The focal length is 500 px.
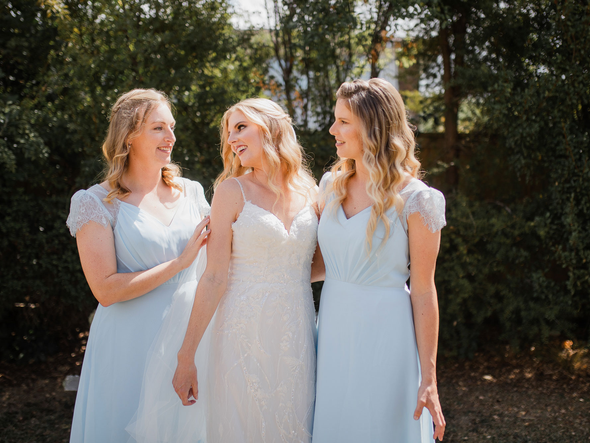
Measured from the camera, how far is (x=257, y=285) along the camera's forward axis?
2330 millimetres

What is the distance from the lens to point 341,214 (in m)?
2.35

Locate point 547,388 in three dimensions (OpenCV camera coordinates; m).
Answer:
(2.30, 1.53, 4.54)

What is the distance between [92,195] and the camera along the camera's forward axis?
7.86 ft

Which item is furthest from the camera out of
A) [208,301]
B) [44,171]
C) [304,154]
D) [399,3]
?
[44,171]

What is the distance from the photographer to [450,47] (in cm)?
525

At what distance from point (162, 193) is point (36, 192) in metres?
3.05

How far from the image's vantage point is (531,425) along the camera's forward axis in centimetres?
395

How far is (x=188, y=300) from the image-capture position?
256cm

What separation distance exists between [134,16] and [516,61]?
11.7 ft

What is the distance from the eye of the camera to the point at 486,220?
4.58 m

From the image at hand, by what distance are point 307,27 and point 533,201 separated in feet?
8.67

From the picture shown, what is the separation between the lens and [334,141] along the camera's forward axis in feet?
15.7

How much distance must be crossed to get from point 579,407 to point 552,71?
286 cm

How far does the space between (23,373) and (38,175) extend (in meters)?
1.96

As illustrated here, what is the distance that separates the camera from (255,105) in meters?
2.49

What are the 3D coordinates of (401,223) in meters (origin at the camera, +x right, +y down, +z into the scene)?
(0.47, 0.01, 2.21)

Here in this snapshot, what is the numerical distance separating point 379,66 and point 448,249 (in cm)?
202

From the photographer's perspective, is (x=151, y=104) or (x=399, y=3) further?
(x=399, y=3)

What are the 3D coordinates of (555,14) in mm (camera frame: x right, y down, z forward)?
(2163, -1719, 4134)

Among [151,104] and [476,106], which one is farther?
[476,106]

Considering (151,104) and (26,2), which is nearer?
(151,104)

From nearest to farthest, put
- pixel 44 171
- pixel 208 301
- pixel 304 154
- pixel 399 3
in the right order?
pixel 208 301, pixel 304 154, pixel 399 3, pixel 44 171
